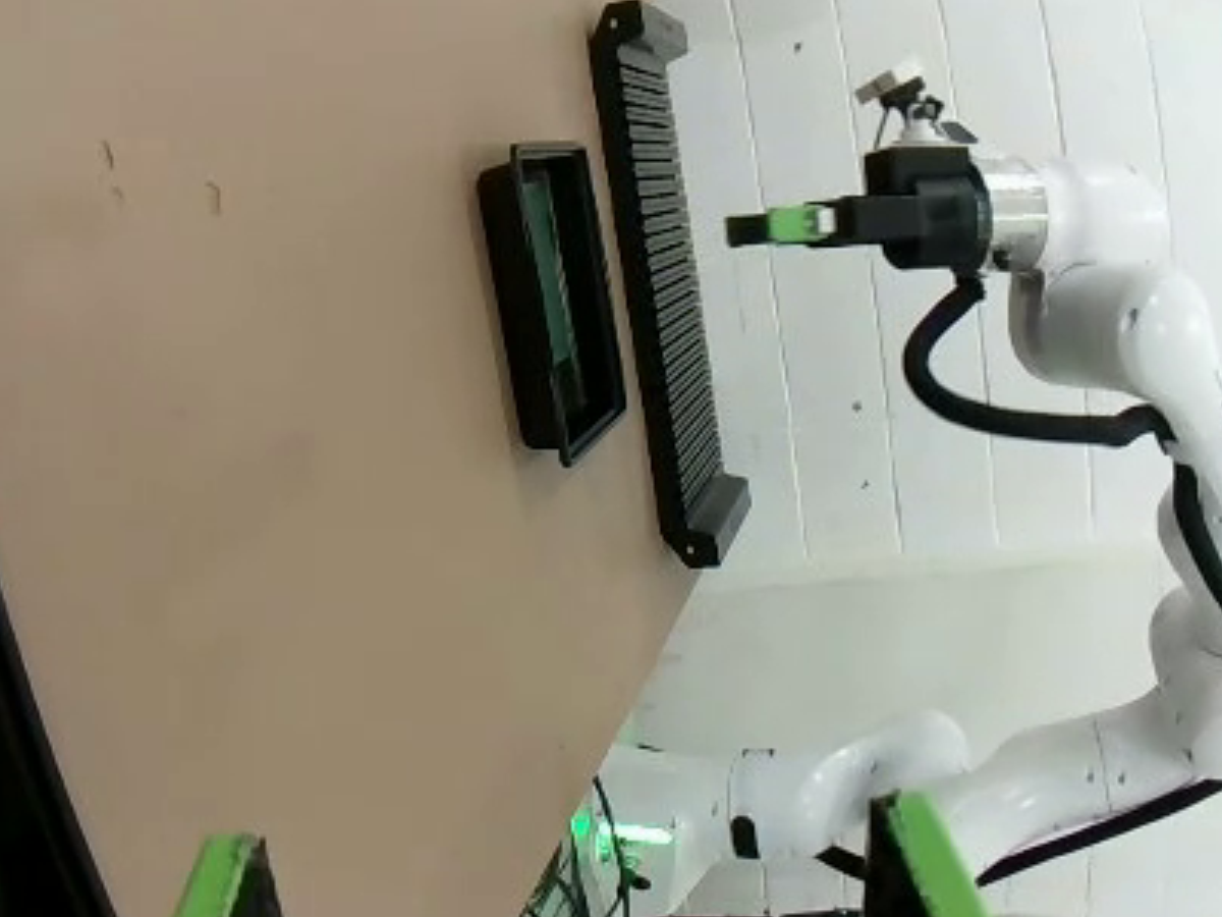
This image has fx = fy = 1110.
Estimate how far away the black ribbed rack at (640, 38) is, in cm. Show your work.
Actual span: about 47.6 cm
Opposite edges: (631, 0), (709, 566)
Apparent span = sqrt((709 - 631)^2 + (566 - 0)^2) = 571 px
Distance from the camera = focal length * actual span / apparent span = 1110 * 47.6 / 571 = 92.5 cm
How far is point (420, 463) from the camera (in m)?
0.525
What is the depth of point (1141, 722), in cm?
89.1
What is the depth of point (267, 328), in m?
0.407
